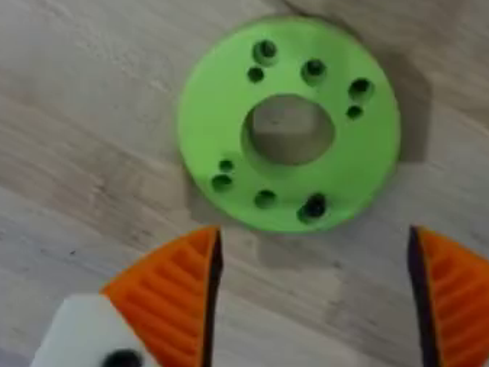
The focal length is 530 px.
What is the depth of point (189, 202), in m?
0.249
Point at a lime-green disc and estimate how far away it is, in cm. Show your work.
Pixel: (289, 55)
Endpoints: (179, 124), (398, 124)
Size in the image = 398 - 179 = 219 px
Real size ~ 8.7 cm
Depth = focal length * real size / size in the image = 530 * 8.7 / 219 = 21.1 cm
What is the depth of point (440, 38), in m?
0.212
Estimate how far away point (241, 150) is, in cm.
21.4
